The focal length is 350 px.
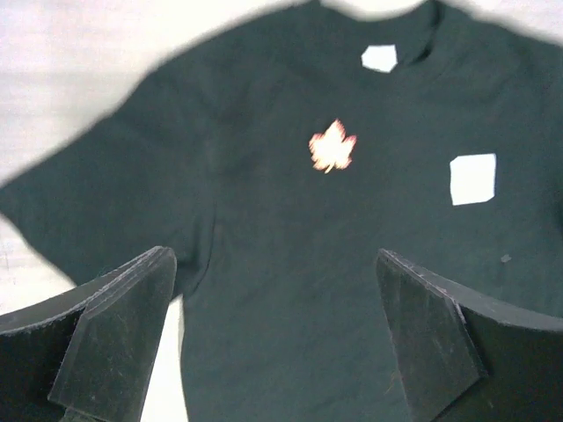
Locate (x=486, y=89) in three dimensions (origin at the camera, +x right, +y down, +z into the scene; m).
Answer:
(0.224, -0.136, 0.376)

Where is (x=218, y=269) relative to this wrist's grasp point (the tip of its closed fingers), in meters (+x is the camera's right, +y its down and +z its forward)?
(-0.057, 0.036, 0.179)

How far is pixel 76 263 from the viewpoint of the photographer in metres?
0.30

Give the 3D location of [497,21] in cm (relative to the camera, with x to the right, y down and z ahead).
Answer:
(23.5, -20.9, 37.3)

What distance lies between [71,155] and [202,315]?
0.18m

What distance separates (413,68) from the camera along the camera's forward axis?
13.96 inches

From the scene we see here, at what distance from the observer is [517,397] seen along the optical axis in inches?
2.54

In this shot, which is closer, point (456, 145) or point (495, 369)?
point (495, 369)

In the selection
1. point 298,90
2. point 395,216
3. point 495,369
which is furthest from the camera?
point 395,216

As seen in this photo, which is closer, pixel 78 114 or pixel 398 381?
pixel 78 114

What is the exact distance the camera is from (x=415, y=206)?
37.0cm

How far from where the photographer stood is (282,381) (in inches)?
13.84

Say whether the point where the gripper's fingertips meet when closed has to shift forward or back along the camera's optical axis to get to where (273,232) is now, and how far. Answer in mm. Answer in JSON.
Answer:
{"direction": "forward", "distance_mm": 188}

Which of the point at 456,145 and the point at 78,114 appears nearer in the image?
the point at 78,114

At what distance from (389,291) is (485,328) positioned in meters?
0.06

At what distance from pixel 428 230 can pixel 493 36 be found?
0.22 m

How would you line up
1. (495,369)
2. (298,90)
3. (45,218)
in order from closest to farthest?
(495,369)
(45,218)
(298,90)

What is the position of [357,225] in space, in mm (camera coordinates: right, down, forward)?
(77, 13, 357)

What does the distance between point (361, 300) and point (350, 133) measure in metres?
0.17

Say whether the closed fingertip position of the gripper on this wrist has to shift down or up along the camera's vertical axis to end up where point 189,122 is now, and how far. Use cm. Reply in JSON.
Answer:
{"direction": "up", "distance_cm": 9.9}

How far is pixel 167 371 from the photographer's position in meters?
0.33

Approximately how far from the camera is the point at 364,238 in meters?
0.36

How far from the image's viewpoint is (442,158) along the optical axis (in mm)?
372

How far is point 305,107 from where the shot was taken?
333 mm

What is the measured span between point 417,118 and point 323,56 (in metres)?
0.12

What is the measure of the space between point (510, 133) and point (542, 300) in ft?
0.69

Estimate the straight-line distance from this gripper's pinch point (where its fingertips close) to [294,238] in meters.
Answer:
0.19
